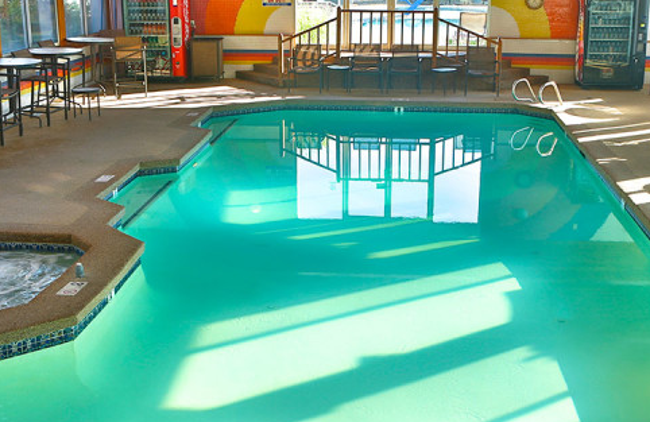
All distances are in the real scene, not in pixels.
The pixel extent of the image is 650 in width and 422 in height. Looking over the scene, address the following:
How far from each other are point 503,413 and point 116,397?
2084 millimetres

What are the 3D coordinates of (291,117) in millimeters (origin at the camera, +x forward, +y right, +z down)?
(13612, -503, -1418)

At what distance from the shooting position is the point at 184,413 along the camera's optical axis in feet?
15.3

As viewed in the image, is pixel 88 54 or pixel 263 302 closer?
pixel 263 302

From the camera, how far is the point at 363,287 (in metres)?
6.38

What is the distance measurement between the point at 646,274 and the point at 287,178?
14.4ft

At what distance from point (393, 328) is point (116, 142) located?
583 centimetres

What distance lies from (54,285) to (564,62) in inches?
485

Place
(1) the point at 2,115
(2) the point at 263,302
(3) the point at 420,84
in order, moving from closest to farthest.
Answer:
(2) the point at 263,302 < (1) the point at 2,115 < (3) the point at 420,84

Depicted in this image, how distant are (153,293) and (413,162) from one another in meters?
5.05

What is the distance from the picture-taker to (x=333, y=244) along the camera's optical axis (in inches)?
290

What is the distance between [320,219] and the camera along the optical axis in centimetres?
818

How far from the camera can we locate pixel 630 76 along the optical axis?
15.2 m

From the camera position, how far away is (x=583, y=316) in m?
5.84

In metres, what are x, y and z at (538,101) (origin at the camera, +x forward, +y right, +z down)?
(13.55, 3.27, -1.67)

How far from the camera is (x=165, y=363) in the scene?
5234mm

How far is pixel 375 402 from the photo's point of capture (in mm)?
4738

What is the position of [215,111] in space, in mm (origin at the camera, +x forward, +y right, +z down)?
(13055, -1605, -1456)

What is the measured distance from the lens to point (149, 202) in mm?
8673

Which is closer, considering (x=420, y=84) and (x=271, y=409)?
(x=271, y=409)

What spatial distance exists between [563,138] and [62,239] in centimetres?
728

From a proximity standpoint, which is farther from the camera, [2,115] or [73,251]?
[2,115]

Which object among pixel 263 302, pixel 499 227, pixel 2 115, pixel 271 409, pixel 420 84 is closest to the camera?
pixel 271 409
